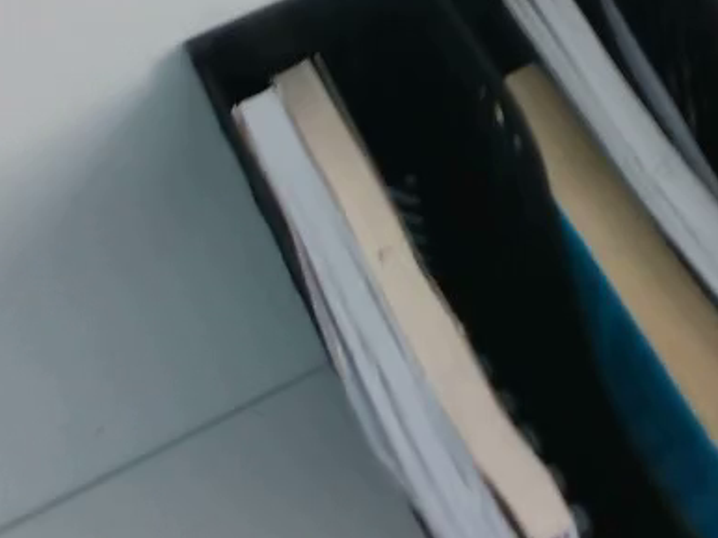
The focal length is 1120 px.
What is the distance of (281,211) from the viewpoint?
1.052ft

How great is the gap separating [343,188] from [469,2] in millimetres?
82

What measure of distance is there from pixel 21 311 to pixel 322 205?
17.8cm

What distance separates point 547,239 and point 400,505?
255 millimetres

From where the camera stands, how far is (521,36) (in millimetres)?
368

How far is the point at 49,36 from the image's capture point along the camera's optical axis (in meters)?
0.331

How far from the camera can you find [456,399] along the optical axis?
30.5 cm

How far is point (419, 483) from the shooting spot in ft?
0.910

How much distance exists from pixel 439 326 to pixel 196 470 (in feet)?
1.035

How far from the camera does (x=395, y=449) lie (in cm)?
28.2

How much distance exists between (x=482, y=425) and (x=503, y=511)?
23 millimetres

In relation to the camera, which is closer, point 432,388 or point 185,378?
point 432,388

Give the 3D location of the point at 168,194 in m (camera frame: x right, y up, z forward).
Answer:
(-0.070, 0.028, 0.421)

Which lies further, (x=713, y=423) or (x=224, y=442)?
(x=224, y=442)

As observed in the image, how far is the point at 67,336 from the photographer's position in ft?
1.556

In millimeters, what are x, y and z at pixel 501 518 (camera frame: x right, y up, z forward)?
(34, -60, 272)

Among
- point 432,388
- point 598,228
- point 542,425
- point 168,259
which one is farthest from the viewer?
point 542,425

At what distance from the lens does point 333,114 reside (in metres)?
0.357

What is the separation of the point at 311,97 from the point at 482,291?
0.179 meters

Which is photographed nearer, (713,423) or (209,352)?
(713,423)

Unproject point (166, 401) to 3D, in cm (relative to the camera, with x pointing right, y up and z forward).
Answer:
(-9.4, -6.5, 56.3)

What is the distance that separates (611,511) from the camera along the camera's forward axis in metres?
0.510

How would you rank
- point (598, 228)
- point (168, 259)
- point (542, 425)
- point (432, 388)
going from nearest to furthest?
point (432, 388)
point (598, 228)
point (168, 259)
point (542, 425)
